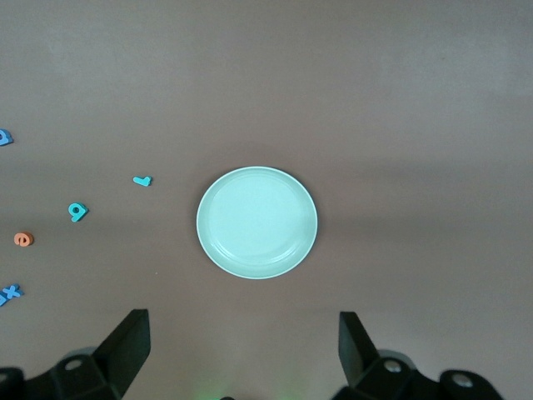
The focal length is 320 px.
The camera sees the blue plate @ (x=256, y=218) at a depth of 55 cm.
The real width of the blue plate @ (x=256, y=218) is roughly 20 cm.
